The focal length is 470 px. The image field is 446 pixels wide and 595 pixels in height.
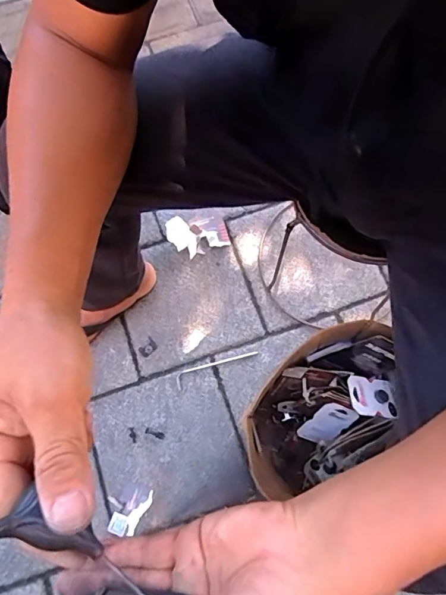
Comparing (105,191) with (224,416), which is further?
(224,416)

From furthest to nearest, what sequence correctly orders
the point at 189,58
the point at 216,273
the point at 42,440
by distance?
the point at 216,273 → the point at 189,58 → the point at 42,440

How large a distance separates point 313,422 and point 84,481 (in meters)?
0.56

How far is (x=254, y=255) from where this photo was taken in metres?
0.93

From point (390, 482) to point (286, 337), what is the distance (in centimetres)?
59.4

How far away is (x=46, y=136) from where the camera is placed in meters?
0.34

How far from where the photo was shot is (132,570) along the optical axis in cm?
30.8

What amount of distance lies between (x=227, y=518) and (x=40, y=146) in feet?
0.94

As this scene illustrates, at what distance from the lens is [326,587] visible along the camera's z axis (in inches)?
10.12

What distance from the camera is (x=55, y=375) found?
0.847ft

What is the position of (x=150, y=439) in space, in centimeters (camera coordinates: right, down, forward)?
(-12.9, 25.1, 82.8)

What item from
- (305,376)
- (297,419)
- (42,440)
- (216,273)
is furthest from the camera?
(216,273)

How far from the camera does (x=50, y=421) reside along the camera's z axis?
24.7 centimetres

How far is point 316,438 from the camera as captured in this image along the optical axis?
30.21 inches

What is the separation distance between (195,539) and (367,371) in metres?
0.53

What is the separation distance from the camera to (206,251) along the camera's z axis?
926 millimetres

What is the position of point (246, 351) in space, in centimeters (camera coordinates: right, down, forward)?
(4.4, 10.0, 87.3)

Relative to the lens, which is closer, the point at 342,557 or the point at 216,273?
the point at 342,557

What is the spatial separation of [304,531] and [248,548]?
0.04m

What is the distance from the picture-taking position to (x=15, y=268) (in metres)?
0.30

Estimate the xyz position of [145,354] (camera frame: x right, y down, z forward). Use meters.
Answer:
(-0.145, 0.107, 0.875)

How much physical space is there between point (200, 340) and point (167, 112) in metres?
0.51

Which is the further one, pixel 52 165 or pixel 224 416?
pixel 224 416
